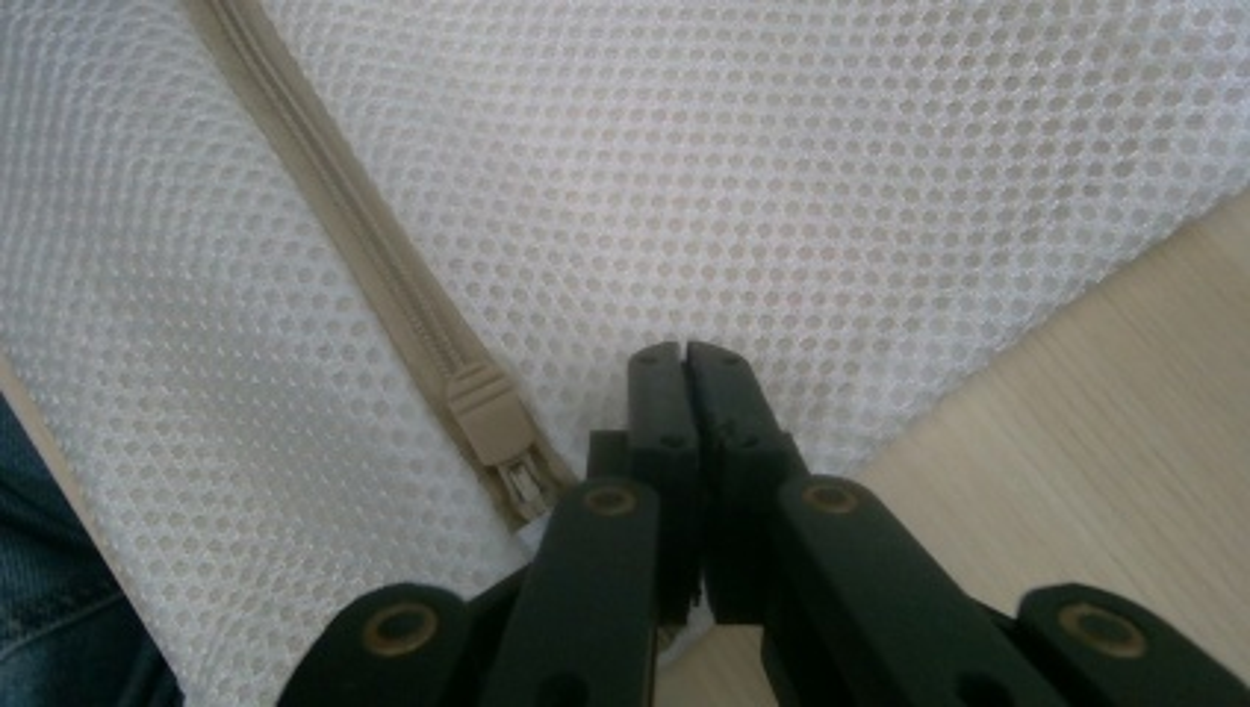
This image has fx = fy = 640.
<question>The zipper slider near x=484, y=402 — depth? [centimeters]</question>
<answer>9.7</answer>
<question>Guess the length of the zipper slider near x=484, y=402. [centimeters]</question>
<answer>2.5</answer>
